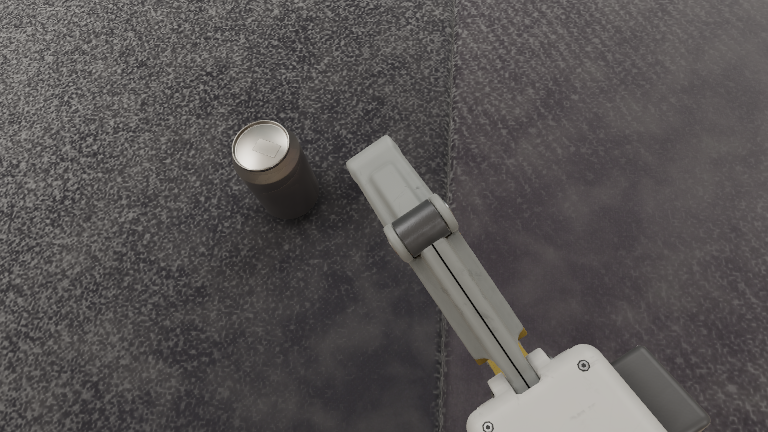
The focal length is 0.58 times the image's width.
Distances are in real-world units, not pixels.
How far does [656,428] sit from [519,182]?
36.9 cm

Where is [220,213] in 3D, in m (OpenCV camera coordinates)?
(-0.188, -0.003, 0.521)

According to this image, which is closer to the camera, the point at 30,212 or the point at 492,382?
the point at 492,382

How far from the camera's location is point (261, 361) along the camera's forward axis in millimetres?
450

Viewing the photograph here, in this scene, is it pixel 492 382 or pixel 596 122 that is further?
pixel 596 122

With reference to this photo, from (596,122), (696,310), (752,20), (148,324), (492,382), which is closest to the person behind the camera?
(492,382)

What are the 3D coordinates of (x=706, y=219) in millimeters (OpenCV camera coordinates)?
(330, 4, 463)

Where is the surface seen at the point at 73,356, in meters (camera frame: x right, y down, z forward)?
(-0.322, 0.146, 0.469)

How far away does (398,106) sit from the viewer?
55.8 cm

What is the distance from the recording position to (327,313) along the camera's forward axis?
46.3 cm

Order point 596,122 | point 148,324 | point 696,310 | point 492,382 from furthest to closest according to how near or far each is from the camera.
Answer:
point 596,122 → point 148,324 → point 696,310 → point 492,382

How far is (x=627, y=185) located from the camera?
486 millimetres

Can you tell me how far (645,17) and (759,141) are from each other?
8.03 inches

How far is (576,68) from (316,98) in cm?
32.2

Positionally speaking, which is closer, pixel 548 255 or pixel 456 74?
pixel 548 255

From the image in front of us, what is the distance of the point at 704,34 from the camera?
0.555 meters

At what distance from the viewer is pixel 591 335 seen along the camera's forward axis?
0.429 metres

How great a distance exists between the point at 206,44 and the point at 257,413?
19.12 inches

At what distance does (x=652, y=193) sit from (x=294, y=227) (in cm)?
38.7

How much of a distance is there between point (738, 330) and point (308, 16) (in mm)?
617

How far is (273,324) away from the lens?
0.464 meters

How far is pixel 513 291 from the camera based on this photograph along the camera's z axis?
45.2cm

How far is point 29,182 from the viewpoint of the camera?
56.2 cm
